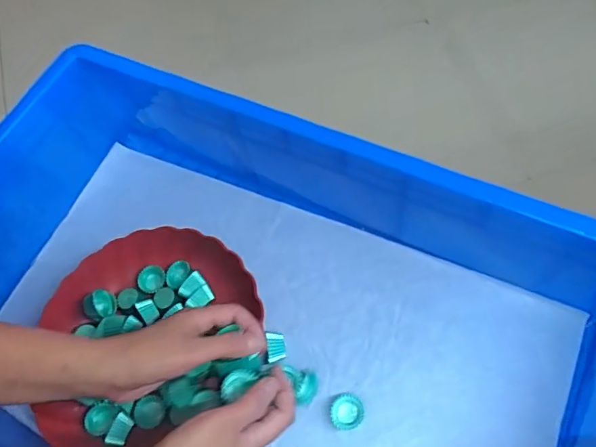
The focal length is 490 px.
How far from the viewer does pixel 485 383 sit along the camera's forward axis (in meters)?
0.480

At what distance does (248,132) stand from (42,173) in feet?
0.887

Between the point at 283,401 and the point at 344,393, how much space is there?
108 millimetres

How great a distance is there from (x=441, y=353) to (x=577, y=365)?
0.124 meters

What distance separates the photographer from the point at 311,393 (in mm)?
489

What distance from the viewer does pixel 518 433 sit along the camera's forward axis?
45.4 cm

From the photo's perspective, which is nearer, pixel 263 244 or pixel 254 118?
pixel 254 118

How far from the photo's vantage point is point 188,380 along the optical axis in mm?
428

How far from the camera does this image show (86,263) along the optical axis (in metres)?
0.555

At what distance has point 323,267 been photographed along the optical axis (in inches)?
22.03

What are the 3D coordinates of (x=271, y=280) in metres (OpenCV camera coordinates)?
(-0.030, 0.065, 0.567)

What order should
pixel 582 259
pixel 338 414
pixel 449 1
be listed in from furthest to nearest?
pixel 449 1
pixel 338 414
pixel 582 259

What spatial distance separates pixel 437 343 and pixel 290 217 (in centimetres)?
22.1

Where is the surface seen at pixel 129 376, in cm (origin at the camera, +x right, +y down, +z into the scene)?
(-12.5, 11.3, 36.4)

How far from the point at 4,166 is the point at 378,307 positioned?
0.448 meters

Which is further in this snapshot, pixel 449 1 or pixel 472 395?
pixel 449 1

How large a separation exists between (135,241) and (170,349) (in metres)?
0.213

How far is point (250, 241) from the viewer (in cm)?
59.4

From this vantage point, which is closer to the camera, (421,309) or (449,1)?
(421,309)

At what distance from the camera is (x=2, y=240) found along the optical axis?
0.583m

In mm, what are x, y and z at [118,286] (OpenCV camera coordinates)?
(-205, 72, 559)

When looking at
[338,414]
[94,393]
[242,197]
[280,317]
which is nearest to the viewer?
[94,393]

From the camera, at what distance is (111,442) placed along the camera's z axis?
47.6 centimetres
